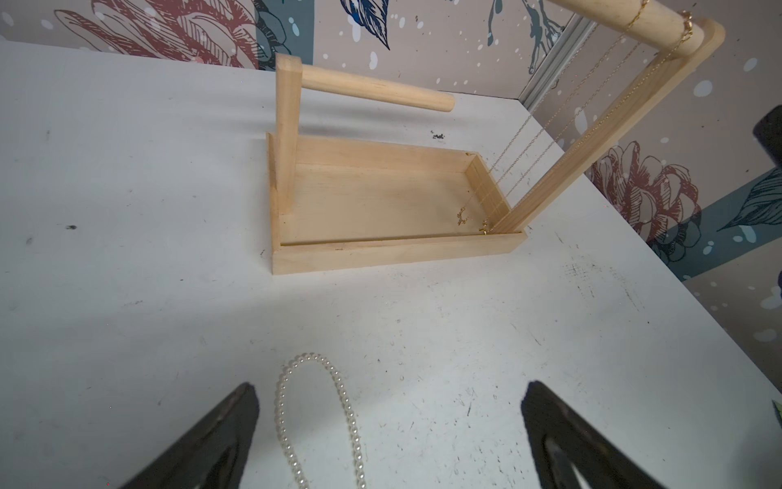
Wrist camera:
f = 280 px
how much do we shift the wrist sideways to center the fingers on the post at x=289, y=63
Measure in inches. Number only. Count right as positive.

-2.6

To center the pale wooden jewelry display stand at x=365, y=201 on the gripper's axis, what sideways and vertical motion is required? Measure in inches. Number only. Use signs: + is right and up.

[-1.2, -1.1]

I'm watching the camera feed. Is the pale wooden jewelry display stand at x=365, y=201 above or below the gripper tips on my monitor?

above

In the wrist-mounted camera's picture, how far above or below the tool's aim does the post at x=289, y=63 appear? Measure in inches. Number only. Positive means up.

+4.1

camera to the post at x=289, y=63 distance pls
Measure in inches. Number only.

7.2

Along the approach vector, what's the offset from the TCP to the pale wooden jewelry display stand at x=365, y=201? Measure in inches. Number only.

10.4

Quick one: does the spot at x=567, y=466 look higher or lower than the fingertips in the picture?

lower

